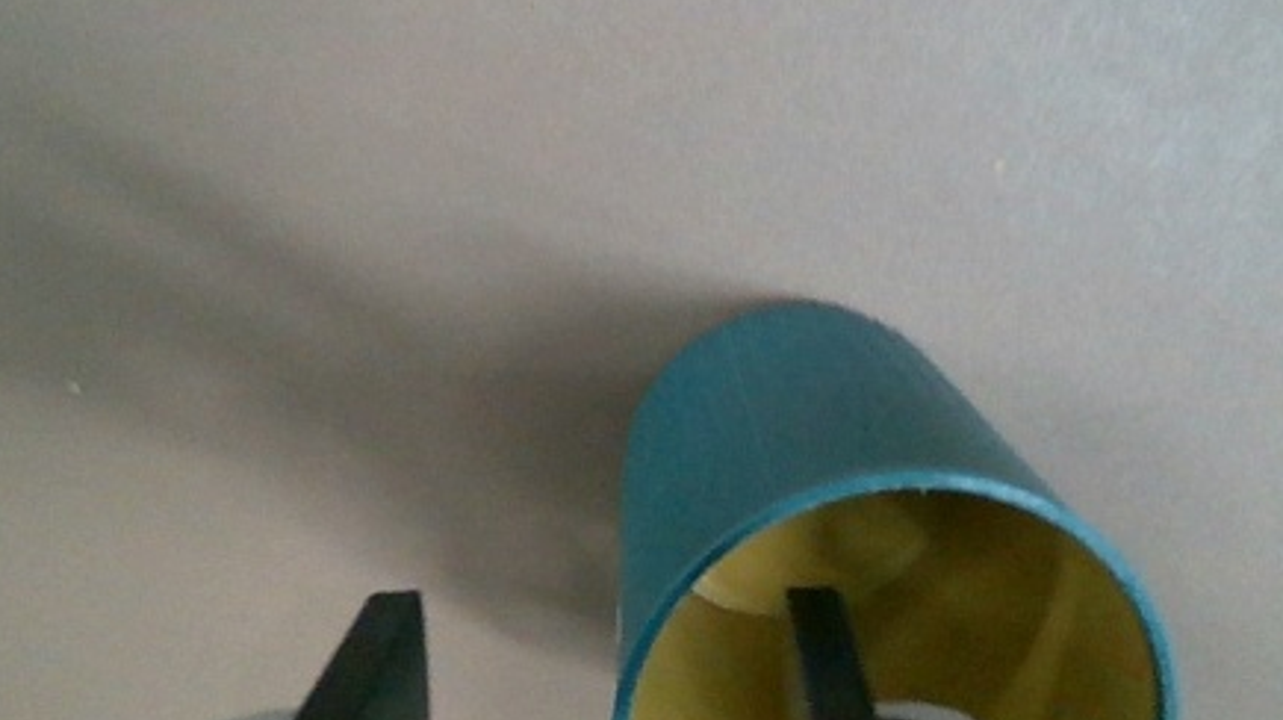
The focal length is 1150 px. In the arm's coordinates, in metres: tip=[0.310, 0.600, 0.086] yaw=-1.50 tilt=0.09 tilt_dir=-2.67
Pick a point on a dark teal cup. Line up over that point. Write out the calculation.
Dark teal cup: pixel (824, 452)
Where the gripper would land: (607, 638)
Error right in the image ≈ 0.031 m
Error up in the image ≈ 0.027 m
Image right, in the arm's axes = (cos(yaw), sin(yaw)) = (cos(-1.50), sin(-1.50)) = (0.071, -0.997)
Image up, in the arm's axes = (-sin(yaw), cos(yaw)) = (0.997, 0.071)
Move = error right · image right + error up · image up = 0.031 · (0.071, -0.997) + 0.027 · (0.997, 0.071) = (0.029, -0.029) m
Goal = tip + move = (0.310, 0.600) + (0.029, -0.029) = (0.339, 0.571) m
Distance to move = √(0.029² + (-0.029)²) = 0.041 m
Lined up before the move (within 0.02 m)? 0.041 ≥ 0.02, so no
